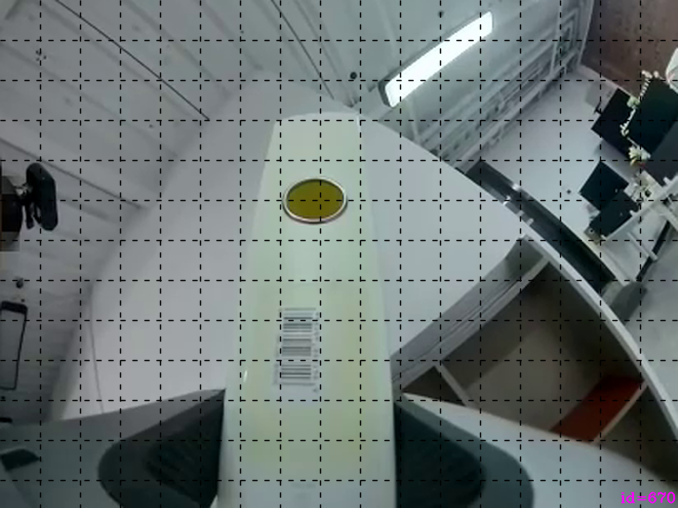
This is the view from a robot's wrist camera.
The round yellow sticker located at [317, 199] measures 2.9 cm across.
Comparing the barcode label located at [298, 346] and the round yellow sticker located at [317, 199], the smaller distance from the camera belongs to the barcode label.
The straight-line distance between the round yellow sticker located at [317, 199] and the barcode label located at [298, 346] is 6.4 cm.
